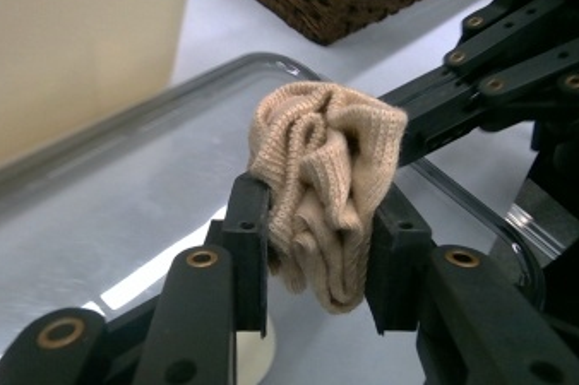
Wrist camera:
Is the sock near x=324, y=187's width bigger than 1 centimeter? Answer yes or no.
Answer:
yes
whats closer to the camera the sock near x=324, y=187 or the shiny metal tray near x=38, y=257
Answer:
sock
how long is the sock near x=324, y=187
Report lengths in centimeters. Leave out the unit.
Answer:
5.2
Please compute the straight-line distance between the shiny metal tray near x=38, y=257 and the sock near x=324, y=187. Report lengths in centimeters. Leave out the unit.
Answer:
10.8
